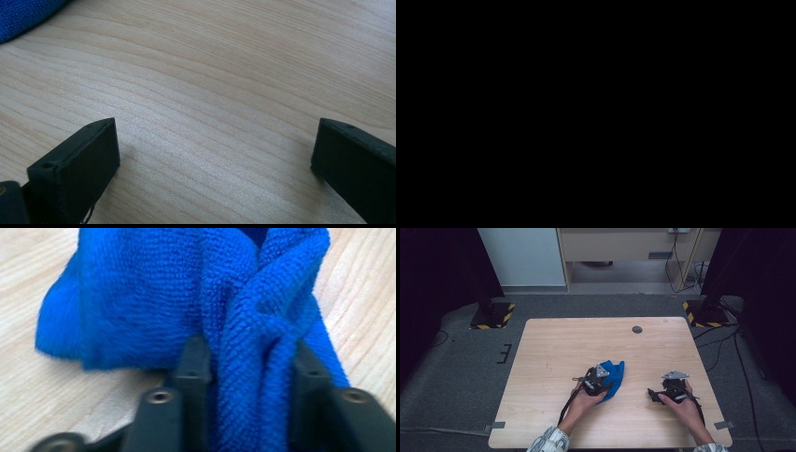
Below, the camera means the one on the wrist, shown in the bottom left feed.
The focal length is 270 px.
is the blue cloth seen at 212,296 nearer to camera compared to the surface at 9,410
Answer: yes
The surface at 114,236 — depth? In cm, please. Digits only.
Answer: 8.6
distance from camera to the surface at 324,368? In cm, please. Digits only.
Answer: 7.5
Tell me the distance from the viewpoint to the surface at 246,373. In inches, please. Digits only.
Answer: 3.2
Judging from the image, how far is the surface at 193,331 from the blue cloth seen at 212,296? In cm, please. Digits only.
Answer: 1.4
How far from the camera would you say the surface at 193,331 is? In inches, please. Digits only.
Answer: 3.7
